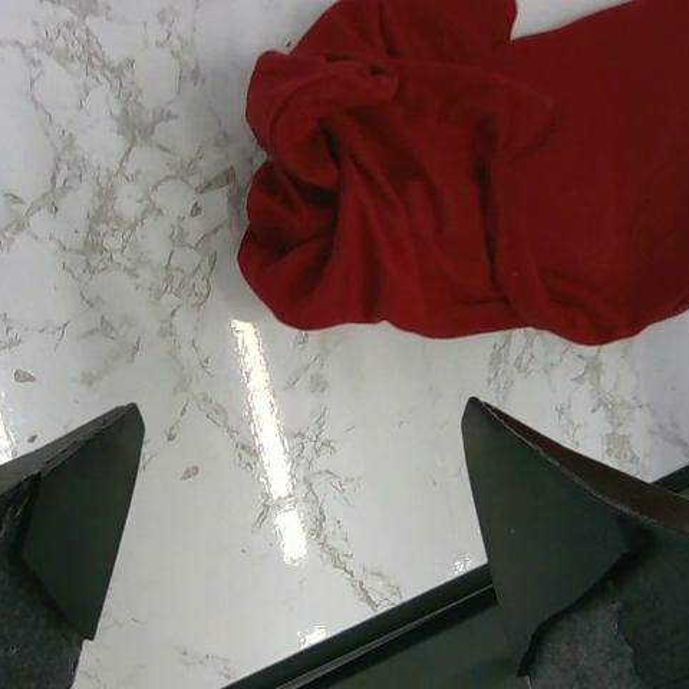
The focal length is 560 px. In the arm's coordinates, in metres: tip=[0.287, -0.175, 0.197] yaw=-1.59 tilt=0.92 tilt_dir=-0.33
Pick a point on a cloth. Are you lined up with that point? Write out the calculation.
Cloth: at (464, 180)
Going straight down, the gripper lands at: (183, 373)
Gap right in the image ≈ 0.165 m
Gap up in the image ≈ 0.115 m
Image right, in the arm's axes = (cos(yaw), sin(yaw)) = (cos(-1.59), sin(-1.59)) = (-0.019, -1.000)
Image up, in the arm's axes = (-sin(yaw), cos(yaw)) = (1.000, -0.019)
Move = gap right × image right + gap up × image up = 0.165 × (-0.019, -1.000) + 0.115 × (1.000, -0.019) = (0.112, -0.167) m
New position = tip + move = (0.287, -0.175) + (0.112, -0.167) = (0.399, -0.342) m
Length of the move = √(0.112² + (-0.167)²) = 0.201 m
Lined up (within 0.02 m)? 0.201 ≥ 0.02, so no
